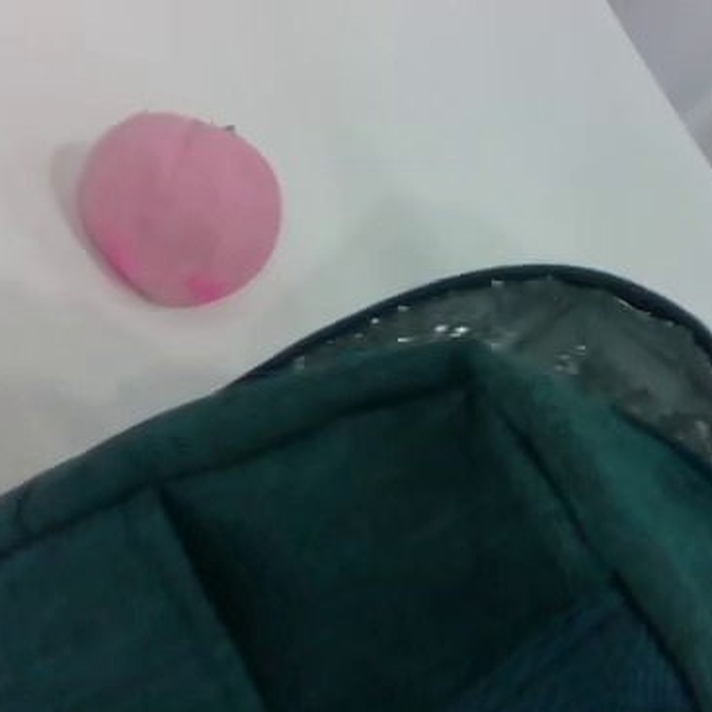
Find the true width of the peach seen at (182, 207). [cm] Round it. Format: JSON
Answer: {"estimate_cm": 7}
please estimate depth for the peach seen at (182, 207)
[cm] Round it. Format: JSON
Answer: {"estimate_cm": 39}
